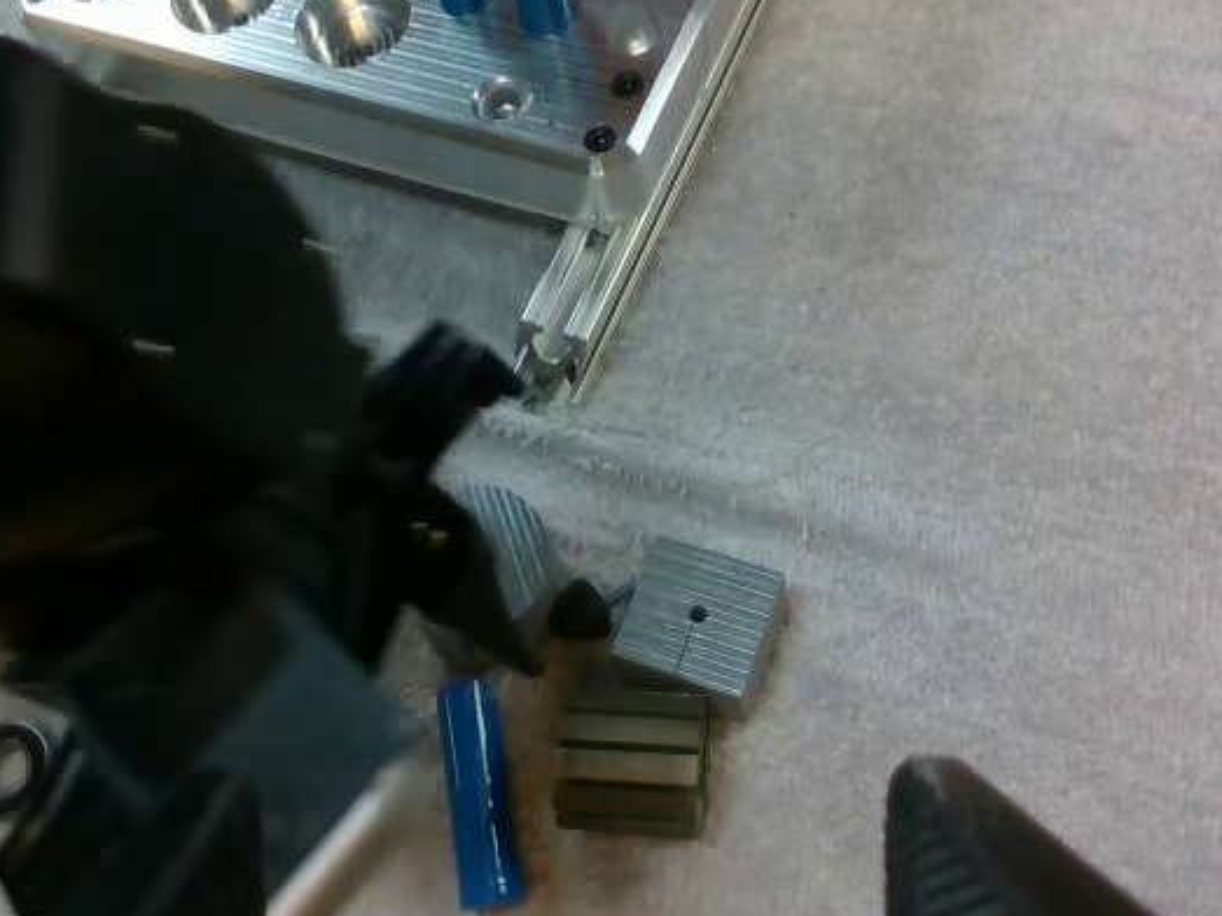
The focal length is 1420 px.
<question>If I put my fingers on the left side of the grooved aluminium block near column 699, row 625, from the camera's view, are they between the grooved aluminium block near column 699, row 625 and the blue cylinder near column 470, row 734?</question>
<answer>yes</answer>
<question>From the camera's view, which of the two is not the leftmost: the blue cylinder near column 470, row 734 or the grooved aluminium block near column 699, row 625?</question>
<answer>the grooved aluminium block</answer>
